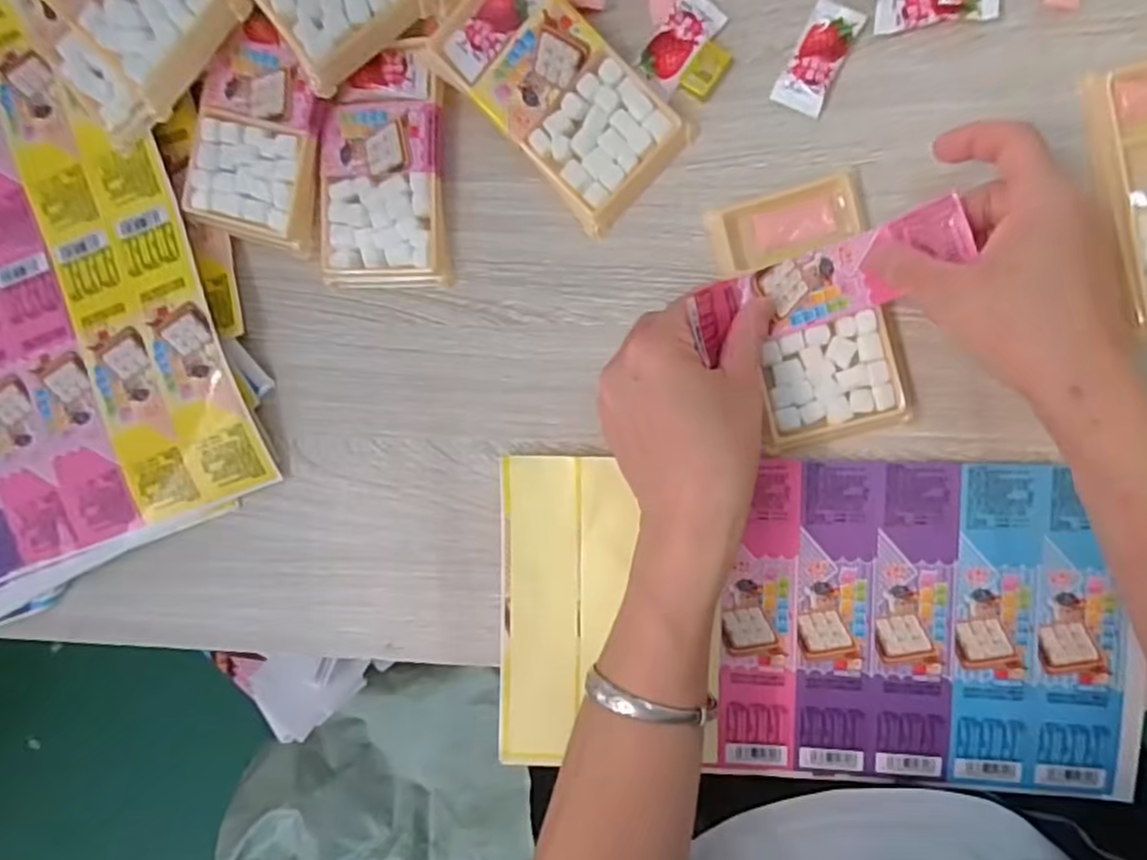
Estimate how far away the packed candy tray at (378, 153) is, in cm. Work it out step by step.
Endpoints: (382, 51), (390, 288)
Real size ≈ 13.2 cm
Size in the image = sqrt((390 - 382)^2 + (288 - 51)^2) = 237 px
Focal length ≈ 700 px
Distance = focal length * real size / size in the image = 700 * 13.2 / 237 = 39.0 cm
